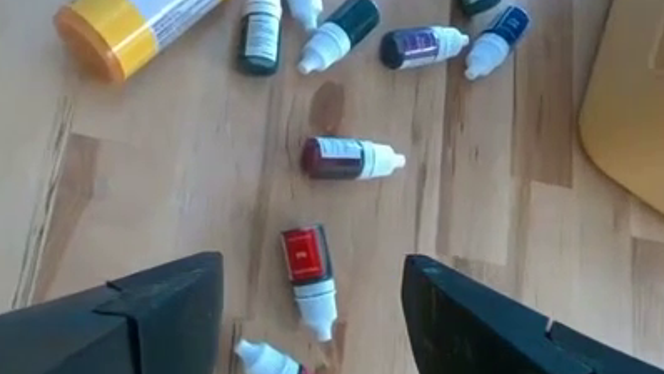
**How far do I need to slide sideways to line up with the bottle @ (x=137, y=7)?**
left 5.9 cm

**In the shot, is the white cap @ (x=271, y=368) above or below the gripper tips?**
below

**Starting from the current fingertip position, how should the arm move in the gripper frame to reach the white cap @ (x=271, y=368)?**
left 0.9 cm, then down 8.8 cm, then forward 8.0 cm

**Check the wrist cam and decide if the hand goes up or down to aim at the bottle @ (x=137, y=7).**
up

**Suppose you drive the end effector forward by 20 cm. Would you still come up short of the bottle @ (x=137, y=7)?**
no

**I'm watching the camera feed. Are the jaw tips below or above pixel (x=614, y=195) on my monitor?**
below

